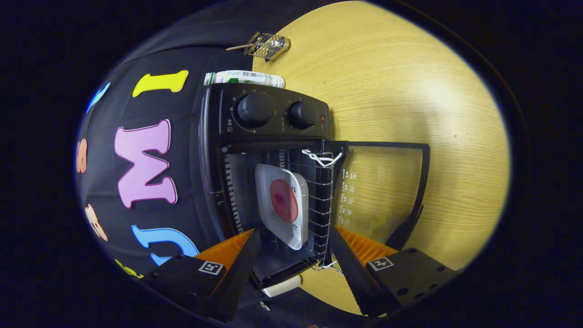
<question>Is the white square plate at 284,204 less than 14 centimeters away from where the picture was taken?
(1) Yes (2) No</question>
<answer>(2) No</answer>
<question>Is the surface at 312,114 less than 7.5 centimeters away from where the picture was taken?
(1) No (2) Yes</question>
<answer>(1) No</answer>
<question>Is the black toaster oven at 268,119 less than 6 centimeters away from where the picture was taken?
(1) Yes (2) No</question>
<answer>(2) No</answer>
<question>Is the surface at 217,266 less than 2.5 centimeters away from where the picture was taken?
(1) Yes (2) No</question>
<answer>(2) No</answer>
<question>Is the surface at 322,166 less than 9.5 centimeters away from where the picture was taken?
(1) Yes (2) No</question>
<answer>(2) No</answer>
